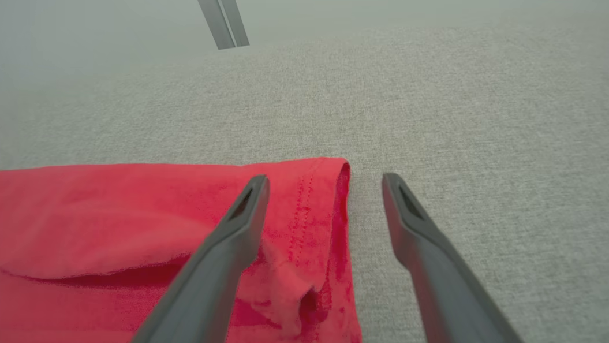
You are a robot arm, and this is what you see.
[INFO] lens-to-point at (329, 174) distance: 14.5 cm
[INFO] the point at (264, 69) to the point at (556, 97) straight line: 24.5 cm
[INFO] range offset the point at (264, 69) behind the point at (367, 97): 6.7 cm
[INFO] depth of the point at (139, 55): 68.9 cm
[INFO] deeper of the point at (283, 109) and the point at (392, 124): the point at (283, 109)
